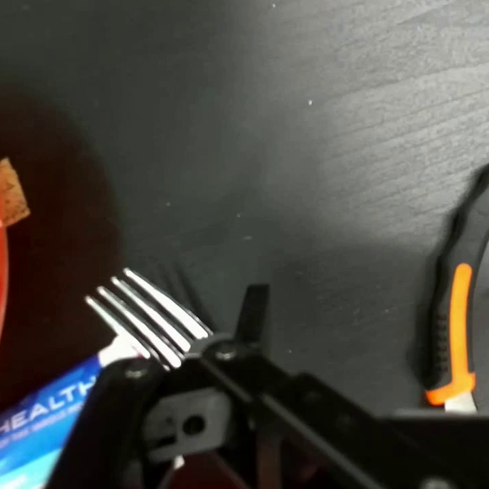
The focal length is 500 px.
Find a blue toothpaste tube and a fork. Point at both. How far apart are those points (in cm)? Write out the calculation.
Blue toothpaste tube: pixel (2, 457), depth ≈ 16.8 cm
Fork: pixel (147, 318), depth ≈ 18.0 cm
Gap across the image ≈ 6.4 cm
Depth gap = 18.0 - 16.8 = 1.2 cm
Total distance = √(gap across the image² + depth gap²) = √(6.4² + 1.2²) = 6.5 cm
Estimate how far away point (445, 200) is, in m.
0.186
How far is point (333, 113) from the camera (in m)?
0.187
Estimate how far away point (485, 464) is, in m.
0.084
